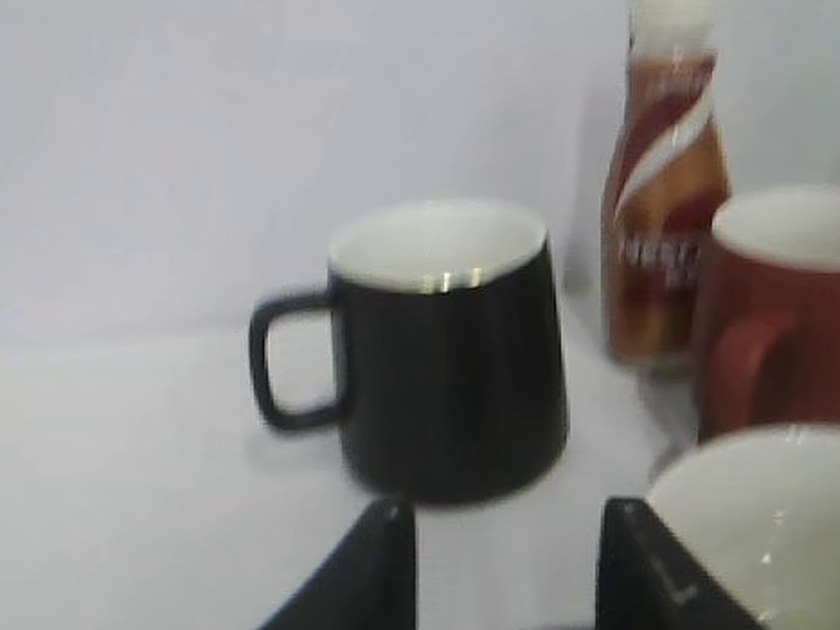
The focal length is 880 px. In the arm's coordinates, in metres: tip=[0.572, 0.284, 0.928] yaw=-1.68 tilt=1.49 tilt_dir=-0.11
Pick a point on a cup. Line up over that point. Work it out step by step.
Cup: at (450, 409)
Spot straight below the gripper: below the image
Error right in the image: about -0.019 m
Error up in the image: about 0.163 m
Image right, in the arm's axes = (cos(yaw), sin(yaw)) = (cos(-1.68), sin(-1.68)) = (-0.109, -0.994)
Image up, in the arm's axes = (-sin(yaw), cos(yaw)) = (0.994, -0.109)
Move = error right * image right + error up * image up = -0.019 * (-0.109, -0.994) + 0.163 * (0.994, -0.109) = (0.164, 0.001) m
Goal = tip + move = (0.572, 0.284) + (0.164, 0.001) = (0.736, 0.285) m
Length of the move = sqrt(0.164^2 + 0.001^2) = 0.164 m
Lined up already (within 0.02 m)? 0.164 >= 0.02, so no
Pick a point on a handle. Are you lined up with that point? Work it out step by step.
Handle: at (738, 362)
Spot straight below the gripper: below the image
Error right in the image: about 0.073 m
Error up in the image: about 0.151 m
Image right, in the arm's axes = (cos(yaw), sin(yaw)) = (cos(-1.68), sin(-1.68)) = (-0.109, -0.994)
Image up, in the arm's axes = (-sin(yaw), cos(yaw)) = (0.994, -0.109)
Move = error right * image right + error up * image up = 0.073 * (-0.109, -0.994) + 0.151 * (0.994, -0.109) = (0.142, -0.089) m
Goal = tip + move = (0.572, 0.284) + (0.142, -0.089) = (0.714, 0.195) m
Length of the move = sqrt(0.142^2 + (-0.089)^2) = 0.168 m
Lined up (within 0.02 m)? 0.168 >= 0.02, so no
